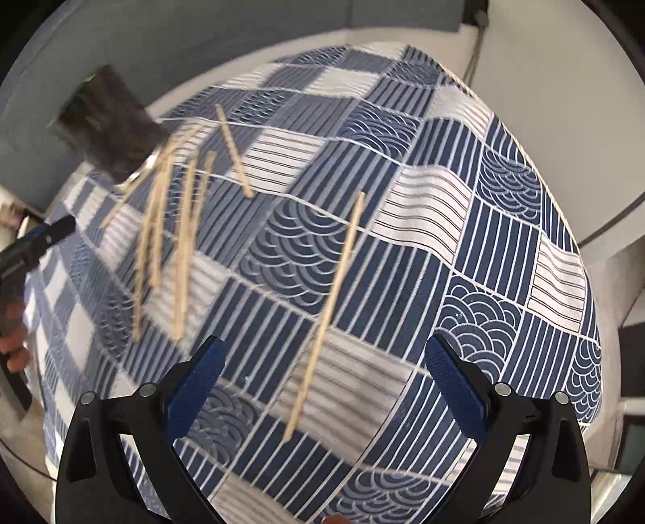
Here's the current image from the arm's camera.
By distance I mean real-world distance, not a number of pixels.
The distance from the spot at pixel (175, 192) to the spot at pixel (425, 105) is 287 mm.
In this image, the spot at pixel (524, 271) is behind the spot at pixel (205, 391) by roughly 64 mm.
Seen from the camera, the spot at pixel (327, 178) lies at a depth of 197 mm.
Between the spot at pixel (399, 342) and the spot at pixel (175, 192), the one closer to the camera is the spot at pixel (399, 342).
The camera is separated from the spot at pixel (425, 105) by 212 mm.
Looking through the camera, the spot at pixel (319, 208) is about 189 mm away.
